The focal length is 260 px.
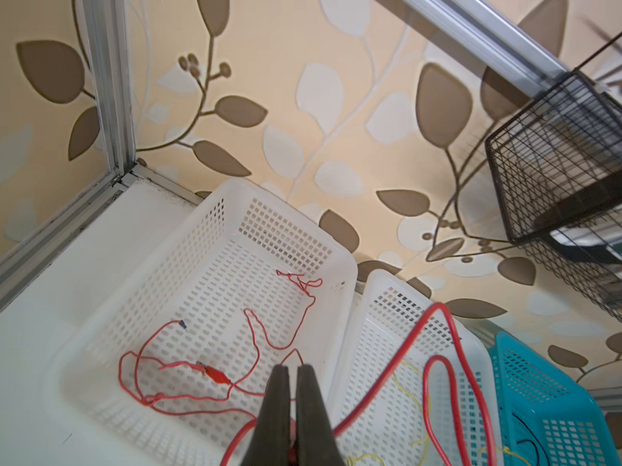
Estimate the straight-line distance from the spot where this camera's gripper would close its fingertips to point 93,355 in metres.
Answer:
0.278

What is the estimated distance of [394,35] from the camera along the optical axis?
287mm

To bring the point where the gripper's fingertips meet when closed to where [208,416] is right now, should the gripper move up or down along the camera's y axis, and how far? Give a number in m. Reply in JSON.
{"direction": "down", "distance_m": 0.173}

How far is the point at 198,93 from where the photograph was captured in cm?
37.4

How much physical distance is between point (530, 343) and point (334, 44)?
0.712 m

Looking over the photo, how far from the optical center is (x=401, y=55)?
298 mm

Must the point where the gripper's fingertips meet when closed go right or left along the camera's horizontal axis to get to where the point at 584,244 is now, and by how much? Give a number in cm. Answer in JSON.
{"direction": "right", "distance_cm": 24.8}

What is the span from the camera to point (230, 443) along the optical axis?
1.068ft

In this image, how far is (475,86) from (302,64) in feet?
0.659

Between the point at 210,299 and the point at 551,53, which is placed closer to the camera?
the point at 551,53

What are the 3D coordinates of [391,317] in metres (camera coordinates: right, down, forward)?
(0.151, 0.152, 0.511)

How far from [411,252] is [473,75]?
0.285m

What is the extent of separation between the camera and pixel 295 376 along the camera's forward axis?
0.088 m

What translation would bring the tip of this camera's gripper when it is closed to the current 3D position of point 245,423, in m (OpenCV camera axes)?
(-0.082, 0.190, 0.252)

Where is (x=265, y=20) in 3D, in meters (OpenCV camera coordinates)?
(-0.054, -0.232, 0.300)

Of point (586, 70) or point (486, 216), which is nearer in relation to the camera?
point (586, 70)

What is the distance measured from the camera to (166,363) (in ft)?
1.104

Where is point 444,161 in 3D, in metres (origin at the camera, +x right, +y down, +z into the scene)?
(0.182, -0.092, 0.370)

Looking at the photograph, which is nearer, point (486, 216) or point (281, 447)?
point (281, 447)

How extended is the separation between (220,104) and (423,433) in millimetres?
603

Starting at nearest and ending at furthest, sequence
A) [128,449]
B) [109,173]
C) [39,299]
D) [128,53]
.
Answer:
[128,449] < [39,299] < [128,53] < [109,173]

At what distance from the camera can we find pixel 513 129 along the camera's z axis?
0.983 ft

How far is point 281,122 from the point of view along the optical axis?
381 millimetres

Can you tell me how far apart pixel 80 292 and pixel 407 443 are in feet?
1.770

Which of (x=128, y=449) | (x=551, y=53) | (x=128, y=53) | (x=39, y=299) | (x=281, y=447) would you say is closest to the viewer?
(x=281, y=447)

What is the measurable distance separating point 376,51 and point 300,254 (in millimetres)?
303

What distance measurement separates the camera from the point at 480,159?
358 millimetres
